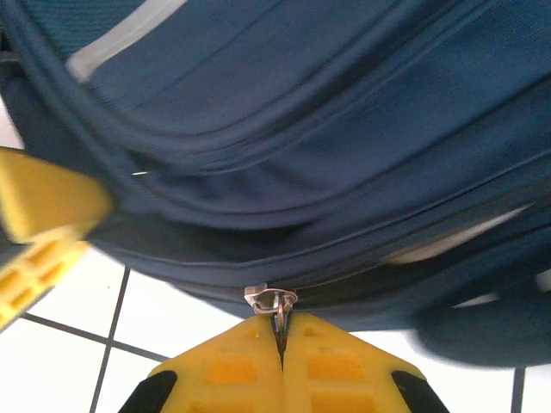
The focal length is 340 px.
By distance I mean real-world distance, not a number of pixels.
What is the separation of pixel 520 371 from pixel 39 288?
0.194 meters

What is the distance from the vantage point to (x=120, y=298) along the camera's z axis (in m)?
0.193

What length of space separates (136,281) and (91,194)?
0.276 ft

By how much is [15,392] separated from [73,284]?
0.069 m

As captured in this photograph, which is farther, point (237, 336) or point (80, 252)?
point (80, 252)

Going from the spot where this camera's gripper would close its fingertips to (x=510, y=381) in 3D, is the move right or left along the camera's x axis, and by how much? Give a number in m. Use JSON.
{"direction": "right", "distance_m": 0.098}

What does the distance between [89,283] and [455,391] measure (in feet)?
0.652

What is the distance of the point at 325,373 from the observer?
71 millimetres

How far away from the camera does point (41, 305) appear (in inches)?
8.02

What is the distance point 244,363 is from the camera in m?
0.070

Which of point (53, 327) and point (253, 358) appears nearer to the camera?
point (253, 358)

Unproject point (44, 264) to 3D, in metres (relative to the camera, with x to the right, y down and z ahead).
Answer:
(-0.074, 0.017, 0.108)

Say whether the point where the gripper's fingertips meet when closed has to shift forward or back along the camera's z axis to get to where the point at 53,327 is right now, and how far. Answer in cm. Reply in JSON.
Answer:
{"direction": "forward", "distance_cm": 10.6}

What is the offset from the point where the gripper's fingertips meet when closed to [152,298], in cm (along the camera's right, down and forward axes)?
(-7.0, 1.5, 9.5)

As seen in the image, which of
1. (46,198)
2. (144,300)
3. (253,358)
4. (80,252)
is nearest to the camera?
(253,358)

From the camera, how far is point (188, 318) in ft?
0.595

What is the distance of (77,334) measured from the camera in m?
0.195

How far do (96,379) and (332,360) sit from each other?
173 millimetres

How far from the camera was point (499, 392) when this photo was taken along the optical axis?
0.471 feet

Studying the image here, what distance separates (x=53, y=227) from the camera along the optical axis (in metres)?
0.100

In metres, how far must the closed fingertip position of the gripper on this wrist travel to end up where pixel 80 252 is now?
0.087

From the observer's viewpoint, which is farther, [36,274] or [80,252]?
[80,252]

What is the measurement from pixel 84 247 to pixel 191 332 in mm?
77

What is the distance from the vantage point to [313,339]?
0.076 metres

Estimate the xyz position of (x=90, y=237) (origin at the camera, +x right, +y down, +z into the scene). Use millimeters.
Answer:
(-68, 10, 125)

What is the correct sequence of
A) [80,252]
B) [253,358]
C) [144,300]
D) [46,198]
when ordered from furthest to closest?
[144,300] > [80,252] > [46,198] > [253,358]

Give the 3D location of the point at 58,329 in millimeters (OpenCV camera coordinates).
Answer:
(-127, 71, 198)
